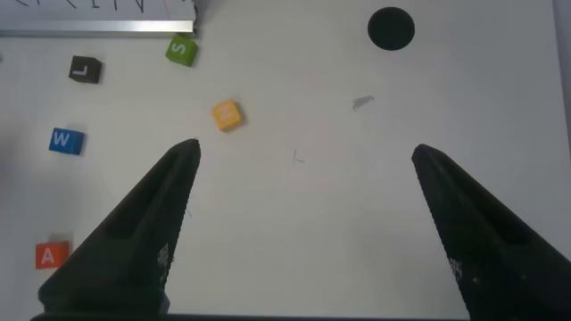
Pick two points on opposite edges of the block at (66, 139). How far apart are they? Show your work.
Physical size ~ 2.9 cm
Edges: (64, 153), (68, 130)
Size in the image = sqrt((68 - 64)**2 + (153 - 130)**2) = 23 px
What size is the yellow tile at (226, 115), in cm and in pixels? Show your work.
Physical size ~ 3.3 cm
Edges: (220, 103), (232, 127)
Size in the image = sqrt((232 - 220)**2 + (127 - 103)**2) = 27 px
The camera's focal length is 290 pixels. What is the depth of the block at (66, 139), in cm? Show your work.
Depth = focal length * physical size / size in the image = 290 * 2.9 / 23 = 36.6 cm
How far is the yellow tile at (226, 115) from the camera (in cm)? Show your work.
Depth = focal length * physical size / size in the image = 290 * 3.3 / 27 = 35.4 cm
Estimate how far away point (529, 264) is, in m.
0.068
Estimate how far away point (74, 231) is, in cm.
35.4
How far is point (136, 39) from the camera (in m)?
0.379
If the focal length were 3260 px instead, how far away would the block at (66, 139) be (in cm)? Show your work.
Depth = focal length * physical size / size in the image = 3260 * 2.9 / 23 = 411.0 cm
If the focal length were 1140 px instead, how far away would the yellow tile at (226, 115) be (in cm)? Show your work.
Depth = focal length * physical size / size in the image = 1140 * 3.3 / 27 = 139.3 cm
